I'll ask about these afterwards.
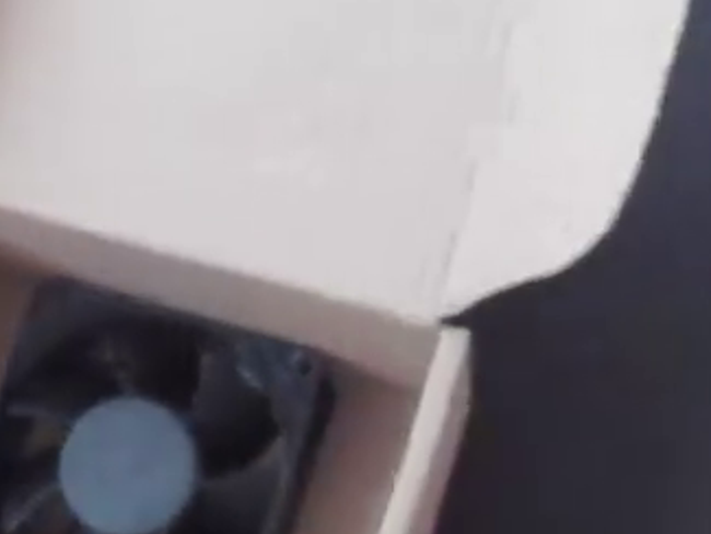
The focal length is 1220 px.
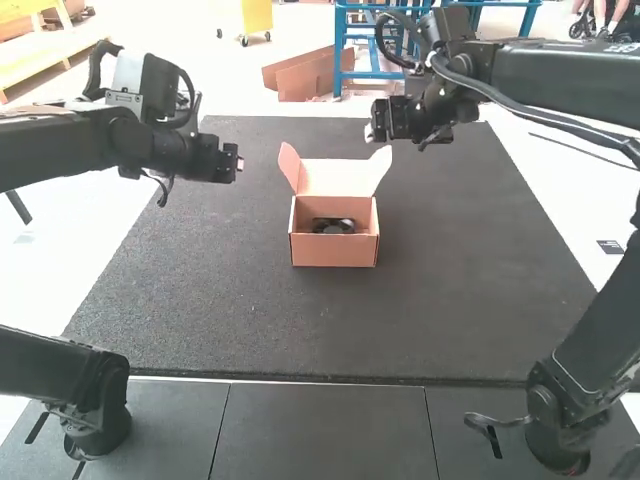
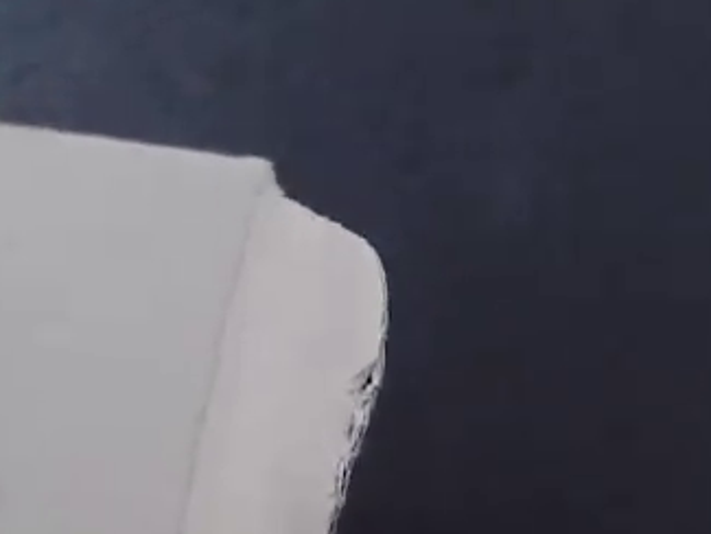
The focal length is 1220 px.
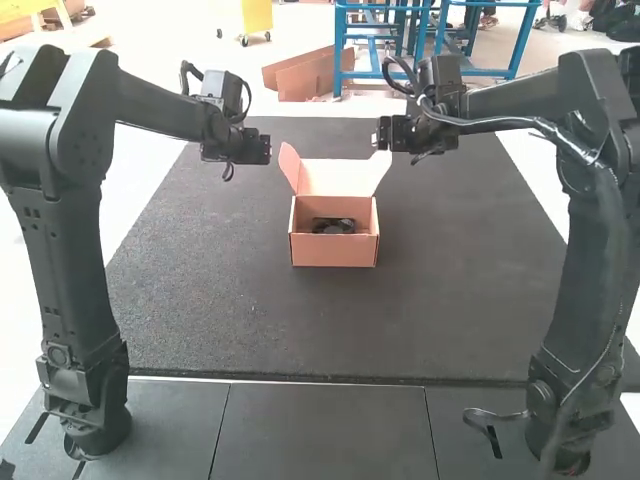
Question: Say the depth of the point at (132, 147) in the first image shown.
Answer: Roughly 30.0 cm from the viewpoint.

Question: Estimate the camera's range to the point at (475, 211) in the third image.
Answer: Approximately 33.5 cm.

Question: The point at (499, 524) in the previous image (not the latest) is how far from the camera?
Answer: Approximately 29.6 cm.

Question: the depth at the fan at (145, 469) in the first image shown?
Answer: It's about 33.7 cm away.

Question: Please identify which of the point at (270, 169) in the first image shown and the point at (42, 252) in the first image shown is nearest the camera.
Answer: The point at (270, 169) in the first image shown, it seems.

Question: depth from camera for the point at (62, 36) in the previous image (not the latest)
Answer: The point at (62, 36) in the previous image (not the latest) sits about 38.0 cm away.

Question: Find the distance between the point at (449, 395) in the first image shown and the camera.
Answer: 27.7 cm, roughly.

